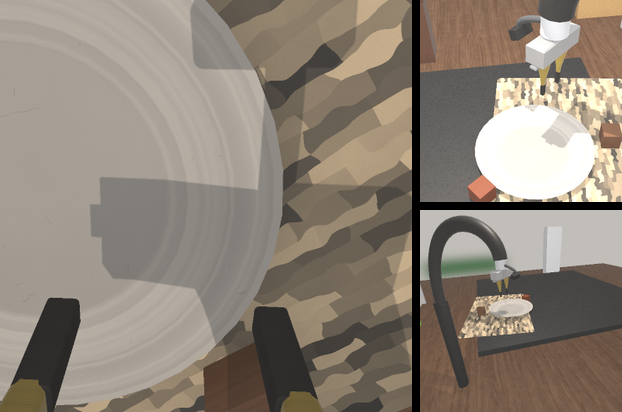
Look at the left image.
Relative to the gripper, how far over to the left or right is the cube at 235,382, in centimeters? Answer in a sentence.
The left/right gap between the gripper fingers and the cube at 235,382 measures 3.7 centimeters to the right.
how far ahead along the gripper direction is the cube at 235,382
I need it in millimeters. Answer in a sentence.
Depth-wise, along the approach, the cube at 235,382 lies in front of the fingers by 97 millimeters.
